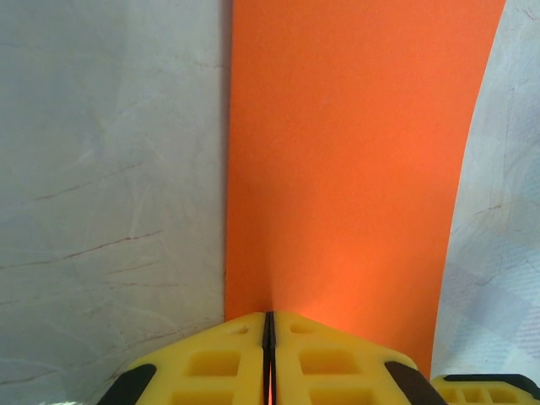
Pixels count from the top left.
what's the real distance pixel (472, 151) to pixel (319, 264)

Best guess: 7.9 cm.

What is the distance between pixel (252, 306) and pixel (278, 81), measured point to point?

Roughly 5.7 cm.

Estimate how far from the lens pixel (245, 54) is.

Around 6.4 cm.

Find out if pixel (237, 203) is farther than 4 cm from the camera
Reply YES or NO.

YES

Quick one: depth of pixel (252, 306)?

It's roughly 8.9 cm from the lens.

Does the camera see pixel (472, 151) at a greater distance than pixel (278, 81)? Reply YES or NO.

YES

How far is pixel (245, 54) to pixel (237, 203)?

About 3.1 cm.

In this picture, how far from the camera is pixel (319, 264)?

Approximately 9.8 cm.

